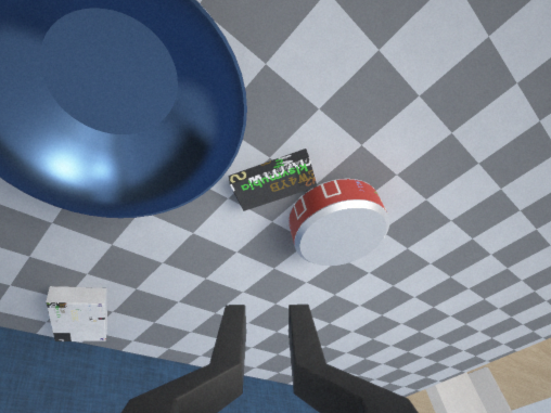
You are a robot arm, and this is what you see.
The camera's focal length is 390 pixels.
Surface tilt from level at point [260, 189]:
0°
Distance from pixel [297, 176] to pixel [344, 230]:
0.065 metres
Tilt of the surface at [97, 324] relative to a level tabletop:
0°
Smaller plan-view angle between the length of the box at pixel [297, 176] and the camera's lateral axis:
16°
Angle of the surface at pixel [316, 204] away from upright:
0°
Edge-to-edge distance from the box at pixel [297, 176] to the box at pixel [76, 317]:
0.177 metres
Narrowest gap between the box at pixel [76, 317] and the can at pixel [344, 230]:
0.200 metres
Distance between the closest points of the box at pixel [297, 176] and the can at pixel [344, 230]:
0.007 metres
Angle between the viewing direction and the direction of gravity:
46°
